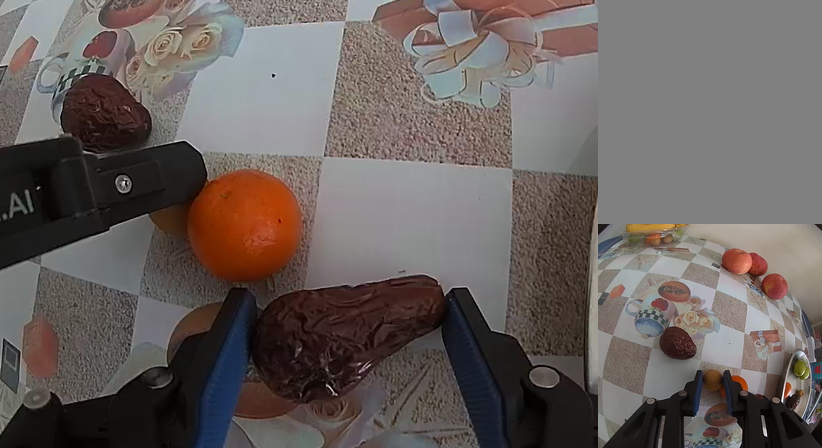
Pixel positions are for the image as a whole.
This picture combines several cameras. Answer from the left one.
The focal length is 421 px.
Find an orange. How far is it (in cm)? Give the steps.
Pixel: (244, 225)
Edge pixels: (194, 251), (296, 201)
Size in the image = √((296 - 194)² + (251 - 201)²) = 114 px
Actual size ≈ 3.4 cm
Distance from the camera = focal length × actual size / size in the image = 421 × 3.4 / 114 = 12.6 cm
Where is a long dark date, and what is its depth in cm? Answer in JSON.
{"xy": [340, 345], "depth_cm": 9.9}
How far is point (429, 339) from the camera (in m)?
0.121
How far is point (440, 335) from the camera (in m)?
0.121
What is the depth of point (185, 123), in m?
0.166
